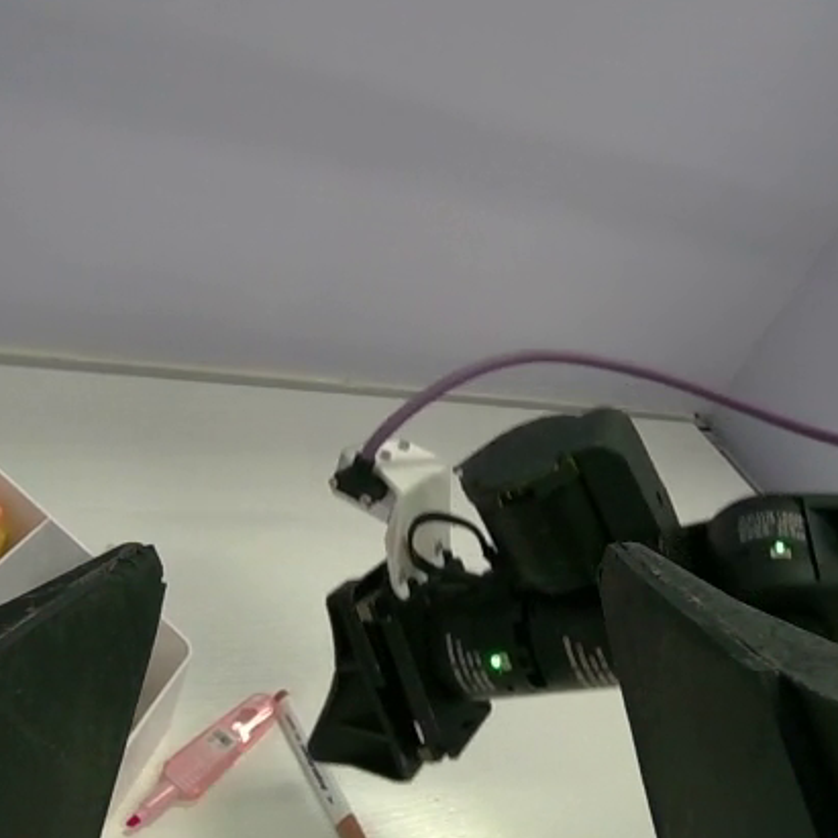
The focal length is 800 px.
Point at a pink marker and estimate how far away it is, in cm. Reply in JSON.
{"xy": [202, 763], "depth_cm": 45.2}
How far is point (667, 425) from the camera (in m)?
1.01
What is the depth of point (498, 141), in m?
0.73
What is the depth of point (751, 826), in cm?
8.5
